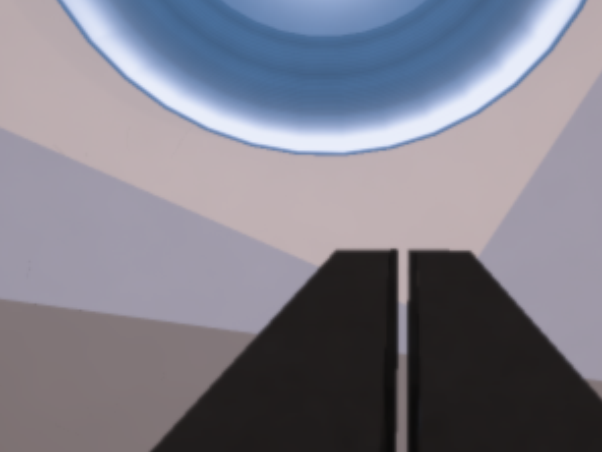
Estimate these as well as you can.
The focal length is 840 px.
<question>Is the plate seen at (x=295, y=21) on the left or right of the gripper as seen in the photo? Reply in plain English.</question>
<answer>Confirmed: left.</answer>
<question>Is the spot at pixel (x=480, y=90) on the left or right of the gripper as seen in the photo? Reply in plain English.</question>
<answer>Confirmed: right.</answer>
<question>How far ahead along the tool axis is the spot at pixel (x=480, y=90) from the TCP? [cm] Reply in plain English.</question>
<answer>Estimated 28.9 cm.</answer>
